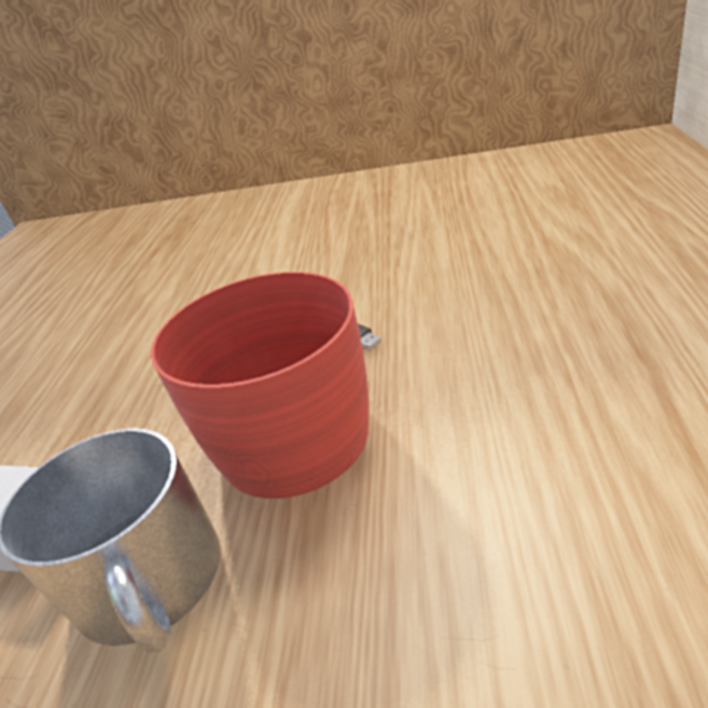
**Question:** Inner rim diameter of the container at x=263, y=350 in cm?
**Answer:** ~10 centimetres.

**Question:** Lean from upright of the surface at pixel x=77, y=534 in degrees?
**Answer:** ~1 deg.

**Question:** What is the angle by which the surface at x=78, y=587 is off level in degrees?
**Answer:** ~90 deg.

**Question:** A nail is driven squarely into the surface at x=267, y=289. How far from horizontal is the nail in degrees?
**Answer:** ~0 deg.

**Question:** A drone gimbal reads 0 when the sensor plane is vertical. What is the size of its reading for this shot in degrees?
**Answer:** ~35 deg.

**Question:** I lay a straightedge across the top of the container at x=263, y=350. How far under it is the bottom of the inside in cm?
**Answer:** ~8 centimetres.

